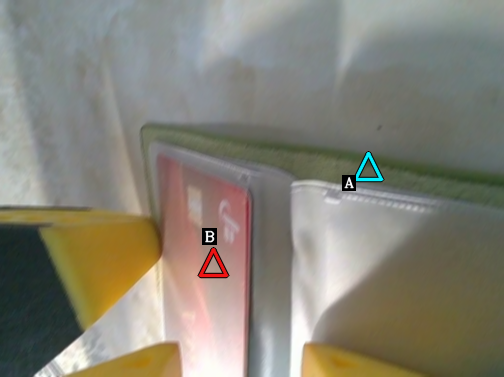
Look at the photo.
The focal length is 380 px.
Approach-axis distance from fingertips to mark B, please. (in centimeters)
roughly 2.5 cm
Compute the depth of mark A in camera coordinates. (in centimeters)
roughly 7.5 cm
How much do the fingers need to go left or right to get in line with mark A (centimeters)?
right: 2.4 cm
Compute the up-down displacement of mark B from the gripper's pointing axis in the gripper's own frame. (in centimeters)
up: 1.3 cm
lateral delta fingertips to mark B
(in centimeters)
left: 0.9 cm
